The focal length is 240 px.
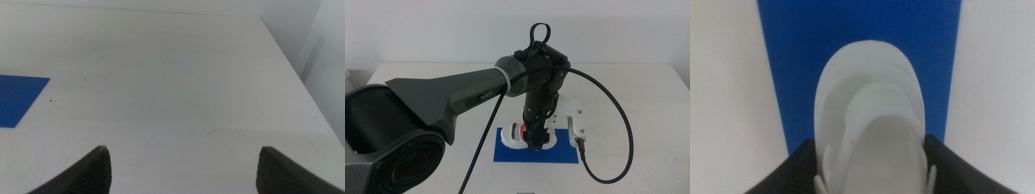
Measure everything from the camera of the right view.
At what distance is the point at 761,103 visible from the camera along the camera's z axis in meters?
0.159

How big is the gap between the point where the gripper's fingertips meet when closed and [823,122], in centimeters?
3.0

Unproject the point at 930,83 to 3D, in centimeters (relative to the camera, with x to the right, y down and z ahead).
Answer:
(4.0, -0.8, 14.4)

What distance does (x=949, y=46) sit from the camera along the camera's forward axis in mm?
134

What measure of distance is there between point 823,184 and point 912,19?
0.095 meters

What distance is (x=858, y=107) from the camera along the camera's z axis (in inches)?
4.45

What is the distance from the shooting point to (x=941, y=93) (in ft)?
0.475

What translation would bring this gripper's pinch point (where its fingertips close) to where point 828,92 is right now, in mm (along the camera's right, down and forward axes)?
(-21, -33, 1)

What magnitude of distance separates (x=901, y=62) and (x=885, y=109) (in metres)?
0.032

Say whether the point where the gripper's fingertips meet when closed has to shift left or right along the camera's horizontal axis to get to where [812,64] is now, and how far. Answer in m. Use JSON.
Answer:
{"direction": "left", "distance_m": 0.034}

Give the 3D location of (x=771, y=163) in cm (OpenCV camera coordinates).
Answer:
(-6.4, 4.6, 17.3)

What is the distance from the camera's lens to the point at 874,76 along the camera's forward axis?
12.0cm

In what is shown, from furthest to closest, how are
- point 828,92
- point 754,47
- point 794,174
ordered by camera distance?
point 754,47 > point 828,92 > point 794,174

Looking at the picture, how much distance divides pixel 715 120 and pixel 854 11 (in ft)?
0.389

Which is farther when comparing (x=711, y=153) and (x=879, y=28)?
(x=711, y=153)

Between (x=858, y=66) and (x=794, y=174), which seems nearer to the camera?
(x=794, y=174)

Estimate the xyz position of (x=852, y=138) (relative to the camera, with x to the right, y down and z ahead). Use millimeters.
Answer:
(-4, 19, 111)

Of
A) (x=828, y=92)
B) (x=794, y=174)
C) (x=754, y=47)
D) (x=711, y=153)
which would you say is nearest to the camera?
(x=794, y=174)

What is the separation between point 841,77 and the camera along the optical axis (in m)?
0.120

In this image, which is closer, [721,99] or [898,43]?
[898,43]

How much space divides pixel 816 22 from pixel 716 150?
4.65 inches

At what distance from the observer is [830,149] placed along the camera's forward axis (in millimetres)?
116

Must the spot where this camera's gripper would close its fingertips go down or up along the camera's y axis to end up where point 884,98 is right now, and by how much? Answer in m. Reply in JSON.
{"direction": "up", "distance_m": 0.031}

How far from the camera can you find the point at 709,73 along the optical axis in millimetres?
155

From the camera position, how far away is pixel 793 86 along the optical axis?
0.154 metres

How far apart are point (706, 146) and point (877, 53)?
141 millimetres

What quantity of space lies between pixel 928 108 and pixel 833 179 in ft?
0.238
